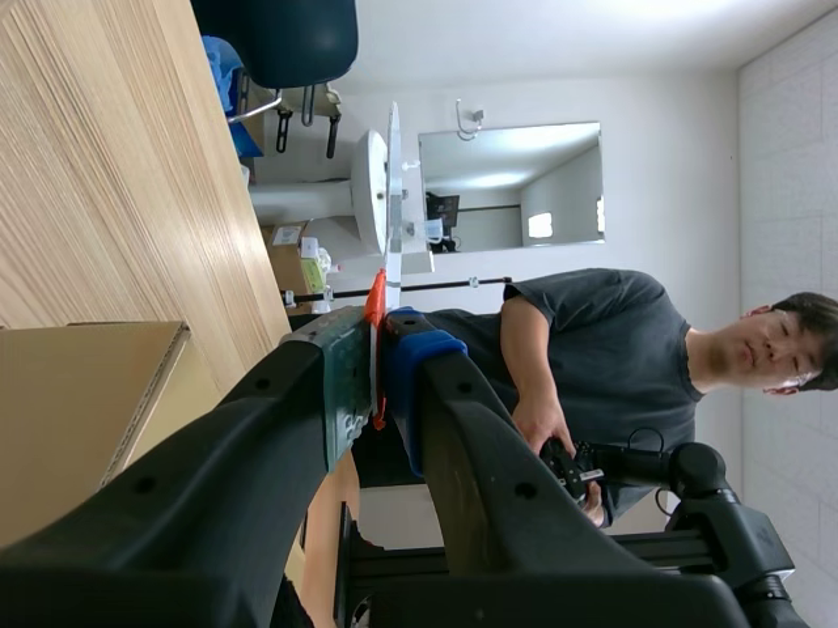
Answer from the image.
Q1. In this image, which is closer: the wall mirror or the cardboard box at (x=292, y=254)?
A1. cardboard box

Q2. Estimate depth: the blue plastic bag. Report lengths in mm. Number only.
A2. 1591

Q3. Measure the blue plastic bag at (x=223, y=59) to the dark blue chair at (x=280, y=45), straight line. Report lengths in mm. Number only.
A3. 795

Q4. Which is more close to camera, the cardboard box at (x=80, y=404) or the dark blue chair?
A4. cardboard box

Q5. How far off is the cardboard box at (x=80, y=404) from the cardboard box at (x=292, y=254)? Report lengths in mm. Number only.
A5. 1960

